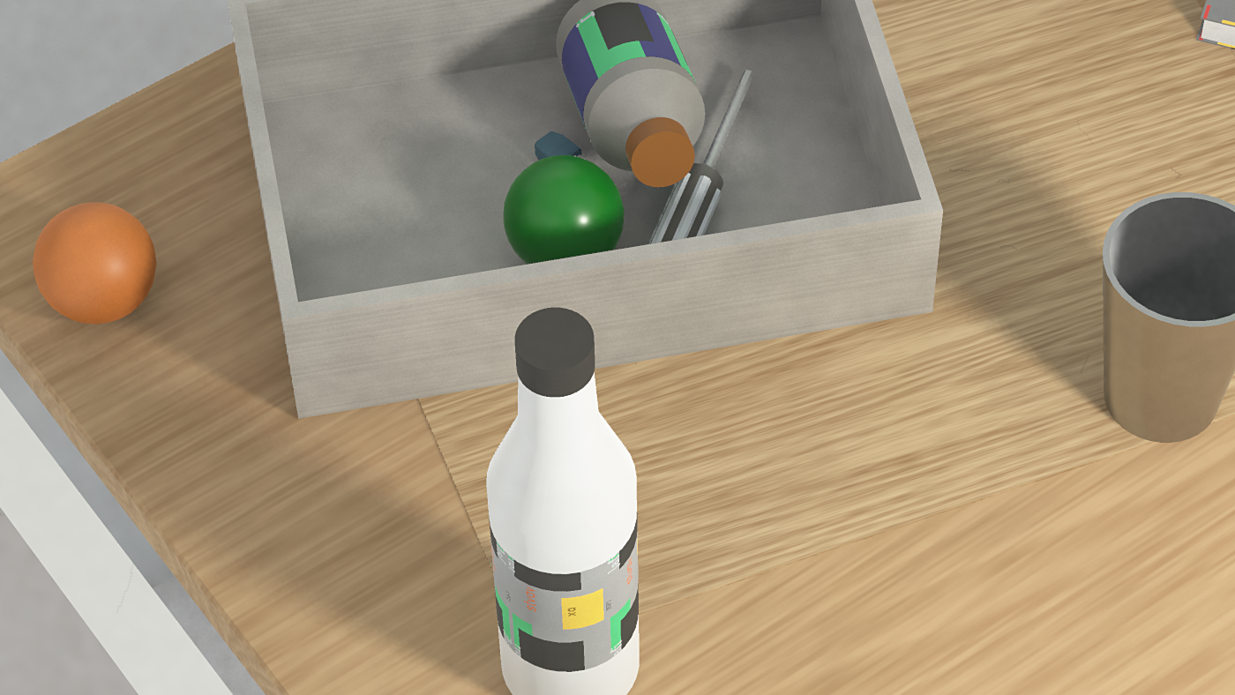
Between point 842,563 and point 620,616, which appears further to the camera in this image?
point 842,563

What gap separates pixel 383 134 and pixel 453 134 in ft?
0.114

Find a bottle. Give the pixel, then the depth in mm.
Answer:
[632, 87], 1489 mm

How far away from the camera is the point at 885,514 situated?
1436 millimetres

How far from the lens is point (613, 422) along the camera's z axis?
1469 mm

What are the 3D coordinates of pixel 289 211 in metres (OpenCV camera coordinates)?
(-0.158, -0.066, 1.543)

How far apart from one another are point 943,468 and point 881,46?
0.205m

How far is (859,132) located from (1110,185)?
0.406 feet

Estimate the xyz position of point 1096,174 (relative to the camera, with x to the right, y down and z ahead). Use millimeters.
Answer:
(232, -84, 1554)

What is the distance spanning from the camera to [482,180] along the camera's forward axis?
155.3 centimetres

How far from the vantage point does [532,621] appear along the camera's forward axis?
1.317m

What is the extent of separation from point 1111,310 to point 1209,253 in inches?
2.48

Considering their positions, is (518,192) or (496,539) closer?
(496,539)

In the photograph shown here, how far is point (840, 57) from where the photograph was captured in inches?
62.30

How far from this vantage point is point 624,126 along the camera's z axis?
4.879 ft

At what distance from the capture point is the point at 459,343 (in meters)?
1.452

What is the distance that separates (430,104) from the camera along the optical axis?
1.583m

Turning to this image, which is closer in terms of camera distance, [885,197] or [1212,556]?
[1212,556]
